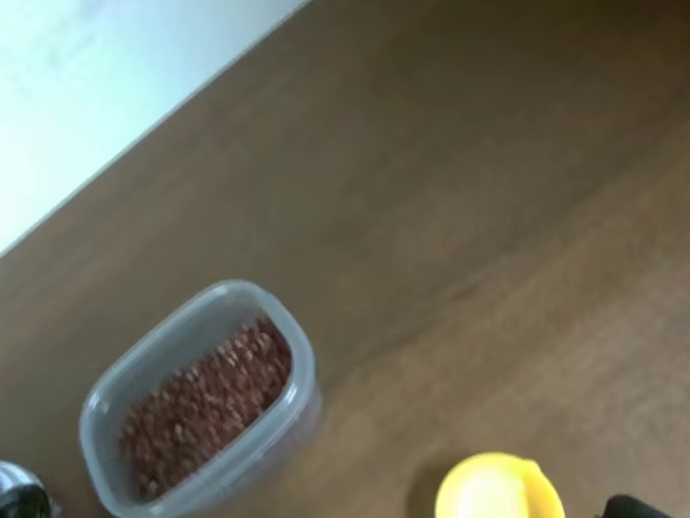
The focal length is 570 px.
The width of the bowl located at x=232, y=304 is 6.4 in.
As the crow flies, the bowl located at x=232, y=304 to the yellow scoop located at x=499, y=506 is 8.3 in.
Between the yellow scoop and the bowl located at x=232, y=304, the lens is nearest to the yellow scoop.
